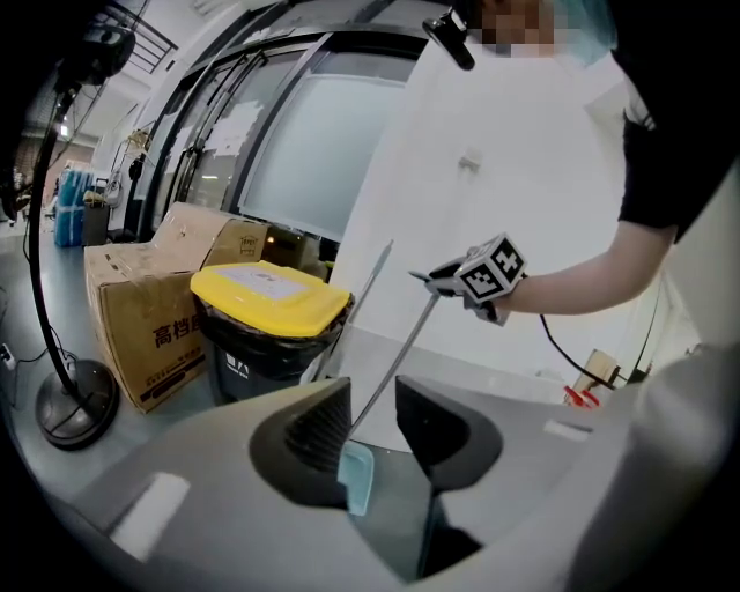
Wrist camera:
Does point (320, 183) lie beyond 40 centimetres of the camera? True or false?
true
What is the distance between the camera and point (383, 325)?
70.1 centimetres
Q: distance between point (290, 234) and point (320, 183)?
44.6 centimetres
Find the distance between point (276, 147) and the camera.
90.3 centimetres
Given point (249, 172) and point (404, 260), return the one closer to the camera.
point (404, 260)
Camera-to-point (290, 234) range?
118.4 centimetres
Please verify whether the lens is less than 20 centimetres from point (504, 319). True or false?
false
